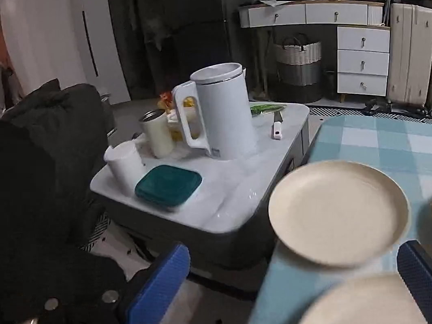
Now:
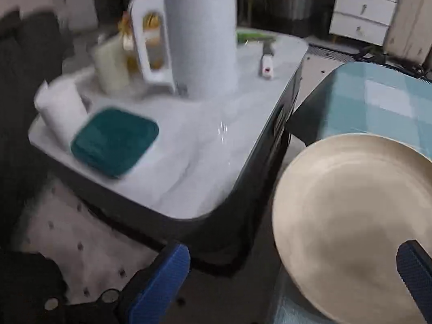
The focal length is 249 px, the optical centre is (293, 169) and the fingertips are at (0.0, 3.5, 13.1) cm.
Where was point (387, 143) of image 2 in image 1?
[346, 163]
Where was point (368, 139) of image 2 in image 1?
[332, 163]
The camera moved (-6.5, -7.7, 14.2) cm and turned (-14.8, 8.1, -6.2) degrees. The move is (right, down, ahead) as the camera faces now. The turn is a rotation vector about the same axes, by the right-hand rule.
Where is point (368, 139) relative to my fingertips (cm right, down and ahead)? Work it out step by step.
In image 1: (332, 163)
Lens distortion: small
Without the rotation = (332, 163) rotated by (14.8, -8.1, 6.2) degrees = (301, 100)
Shift in x = 301 - 368 = -67 px
Pixels from centre = 301 - 293 = 8 px
Depth = (focal length * move right - pixels from centre * move ahead) / shift = (249 * (-6.5) - 8 * 14.2) / (-67) = (-1618.5 - 113.6) / (-67) = -1732.1 / (-67) = 25.9 cm
Right of the camera ~ 8.1 cm
Down from the camera ~ -3.3 cm
From the fingertips = (right, down, depth) - fingertips = (8.1, -3.3, 25.9) - (0.0, 3.5, 13.1) = (8.1, -6.8, 12.8) cm
Between the fingers? no
